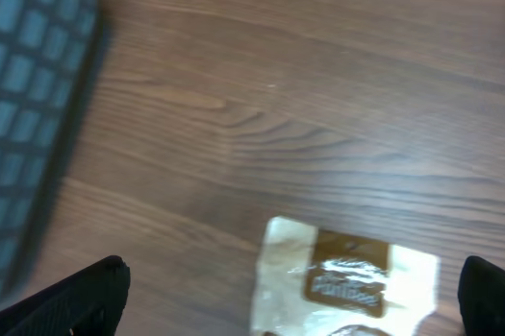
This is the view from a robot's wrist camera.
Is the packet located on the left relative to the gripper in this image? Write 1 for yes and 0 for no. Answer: 0
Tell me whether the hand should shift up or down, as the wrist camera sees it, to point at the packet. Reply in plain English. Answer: Go down to aim at the packet.
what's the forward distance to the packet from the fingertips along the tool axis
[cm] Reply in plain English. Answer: Roughly 13.5 cm ahead of the tips.
